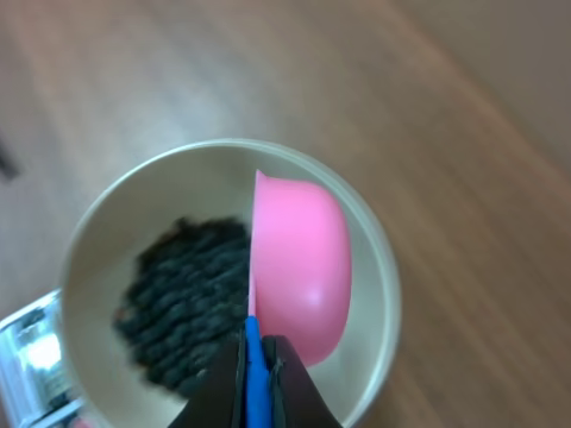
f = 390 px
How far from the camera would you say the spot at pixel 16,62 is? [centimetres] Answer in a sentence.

From where the picture was taken, the spot at pixel 16,62 is about 35.3 cm away.

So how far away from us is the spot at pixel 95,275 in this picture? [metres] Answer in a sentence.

Along the camera's viewing axis, the spot at pixel 95,275 is 0.209 m out.

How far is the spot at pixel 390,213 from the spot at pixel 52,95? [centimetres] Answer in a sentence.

The straight-line distance between the spot at pixel 390,213 and the spot at pixel 52,95 is 32.5 cm.

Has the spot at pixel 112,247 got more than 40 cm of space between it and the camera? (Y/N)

N

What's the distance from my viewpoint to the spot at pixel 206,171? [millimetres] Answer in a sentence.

Seen from the camera, the spot at pixel 206,171 lies at a depth of 235 mm.

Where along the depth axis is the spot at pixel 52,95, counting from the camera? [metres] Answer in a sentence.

The distance between the lens and the spot at pixel 52,95 is 0.343 m.

